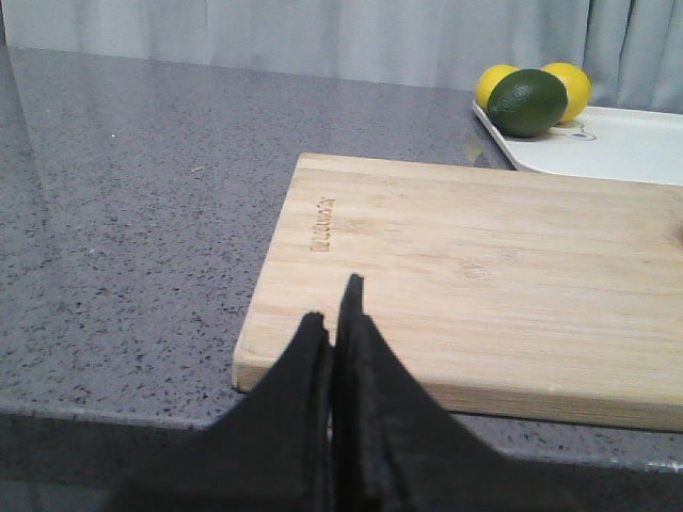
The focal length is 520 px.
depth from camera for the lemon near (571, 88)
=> Looks like 56.3cm.
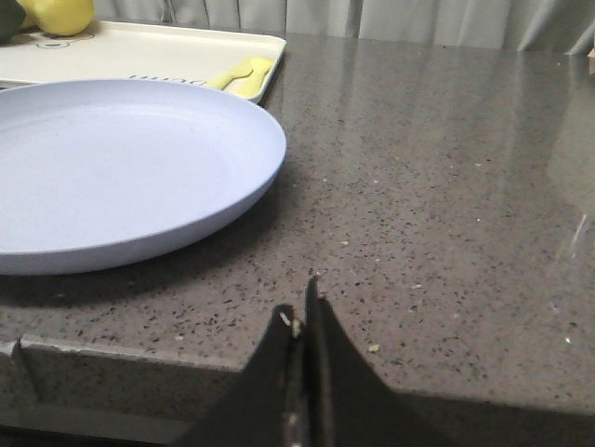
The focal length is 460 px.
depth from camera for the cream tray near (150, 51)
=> Looks like 54.6cm.
